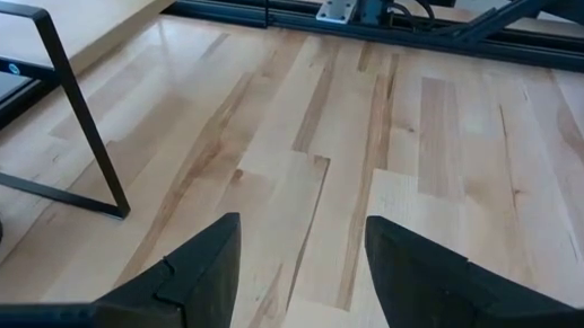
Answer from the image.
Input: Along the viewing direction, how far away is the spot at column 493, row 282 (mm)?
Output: 68 mm.
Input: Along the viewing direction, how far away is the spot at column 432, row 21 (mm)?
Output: 575 mm.
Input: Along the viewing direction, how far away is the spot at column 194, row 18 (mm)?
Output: 604 mm.
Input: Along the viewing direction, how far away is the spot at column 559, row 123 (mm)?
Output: 444 mm.
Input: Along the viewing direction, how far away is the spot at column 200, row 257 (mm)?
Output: 75 mm.
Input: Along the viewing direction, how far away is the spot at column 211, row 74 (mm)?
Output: 485 mm.
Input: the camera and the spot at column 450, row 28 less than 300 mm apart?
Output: No.
